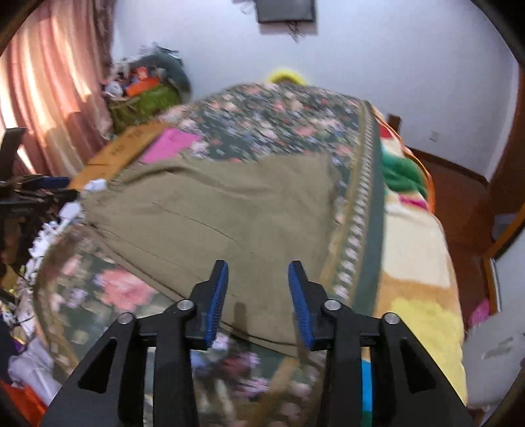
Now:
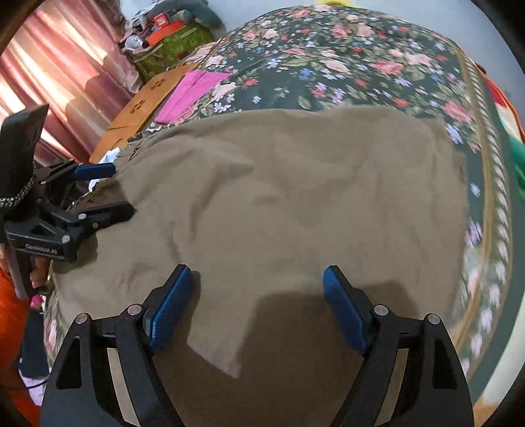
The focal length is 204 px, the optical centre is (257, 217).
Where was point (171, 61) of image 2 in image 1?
[142, 116]
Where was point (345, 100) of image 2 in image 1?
[270, 153]
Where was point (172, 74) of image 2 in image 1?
[148, 128]
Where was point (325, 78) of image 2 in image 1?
[261, 141]
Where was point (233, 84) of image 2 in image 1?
[205, 143]
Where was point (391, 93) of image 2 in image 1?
[301, 147]
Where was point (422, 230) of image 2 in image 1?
[301, 198]
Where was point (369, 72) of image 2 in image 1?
[290, 136]
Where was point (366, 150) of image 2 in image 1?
[275, 174]
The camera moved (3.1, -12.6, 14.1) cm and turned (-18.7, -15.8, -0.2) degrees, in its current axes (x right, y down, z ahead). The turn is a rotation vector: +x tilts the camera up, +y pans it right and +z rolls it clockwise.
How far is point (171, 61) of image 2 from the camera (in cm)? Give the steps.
Same point in image 1: (142, 116)
Lens distortion: too large to triangulate
Depth by eye ≈ 105.5 cm
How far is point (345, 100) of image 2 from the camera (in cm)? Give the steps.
Same point in image 1: (270, 153)
Lens distortion: too large to triangulate
Depth by eye ≈ 18.2 cm
